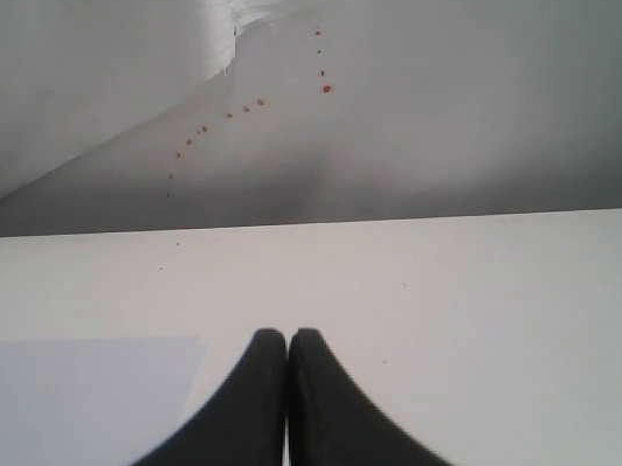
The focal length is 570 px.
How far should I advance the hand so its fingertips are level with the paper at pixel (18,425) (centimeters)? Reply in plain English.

Around 28.8 centimeters forward.

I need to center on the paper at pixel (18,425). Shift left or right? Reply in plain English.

Left, no doubt.

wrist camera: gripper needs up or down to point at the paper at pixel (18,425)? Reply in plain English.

Shift down.

